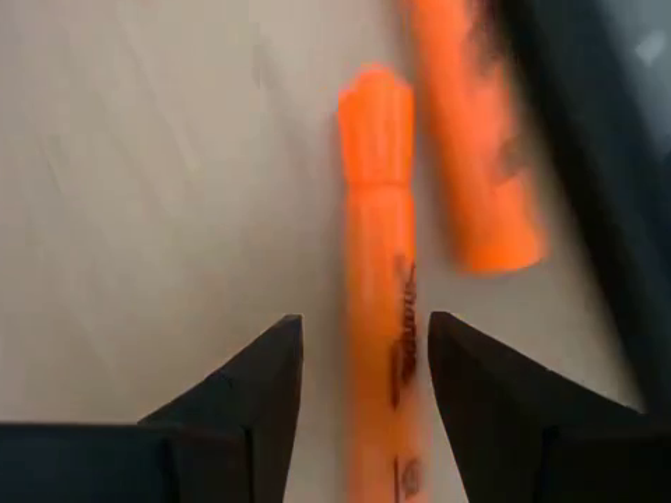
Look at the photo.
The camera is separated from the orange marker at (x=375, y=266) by 105 mm.
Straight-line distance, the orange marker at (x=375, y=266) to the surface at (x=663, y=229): 81 mm.
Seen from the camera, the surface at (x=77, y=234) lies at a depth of 112 mm.
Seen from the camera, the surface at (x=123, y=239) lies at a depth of 113 mm.
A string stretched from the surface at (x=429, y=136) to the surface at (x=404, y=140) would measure 17 mm.
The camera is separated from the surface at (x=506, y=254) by 115 mm.
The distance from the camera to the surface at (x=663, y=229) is 123 mm.
